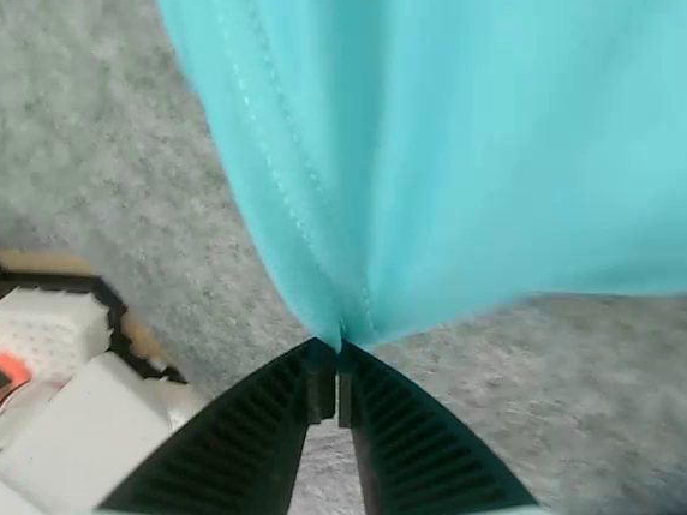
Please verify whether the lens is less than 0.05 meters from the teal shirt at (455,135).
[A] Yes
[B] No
[B]
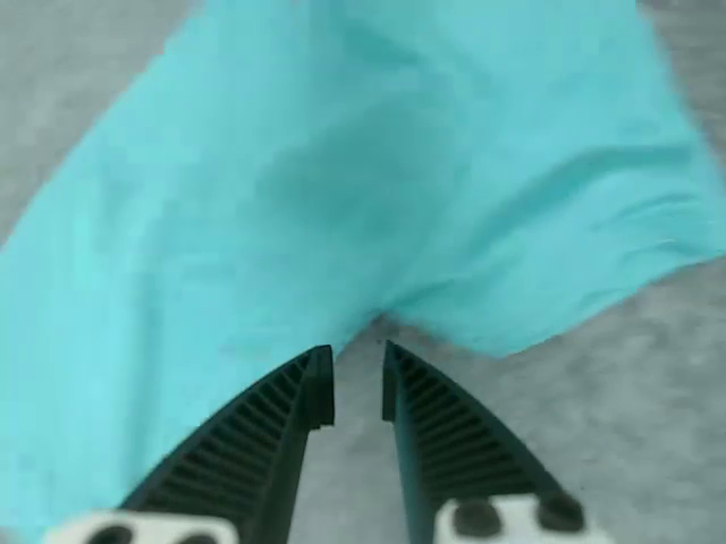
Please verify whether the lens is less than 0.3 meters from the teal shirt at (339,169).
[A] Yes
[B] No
[A]
